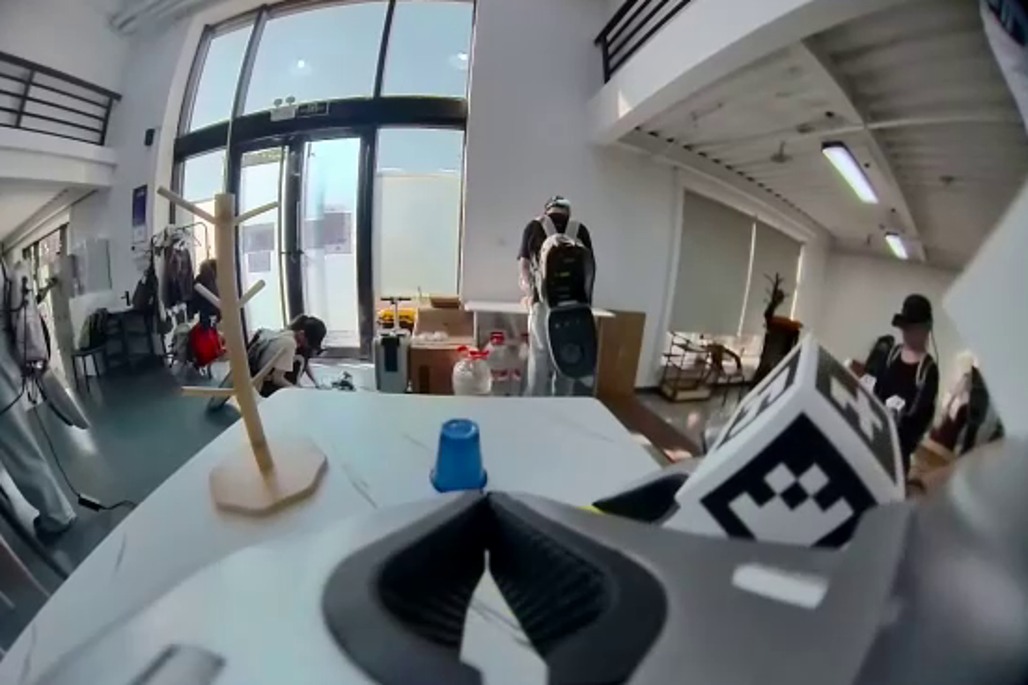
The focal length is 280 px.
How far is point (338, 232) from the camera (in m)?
2.484
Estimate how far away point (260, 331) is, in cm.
174.1
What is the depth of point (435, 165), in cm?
242.5
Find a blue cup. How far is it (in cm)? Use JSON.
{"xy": [461, 456], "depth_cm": 30.6}
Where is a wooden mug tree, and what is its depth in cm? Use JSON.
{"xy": [258, 471], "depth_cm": 28.6}
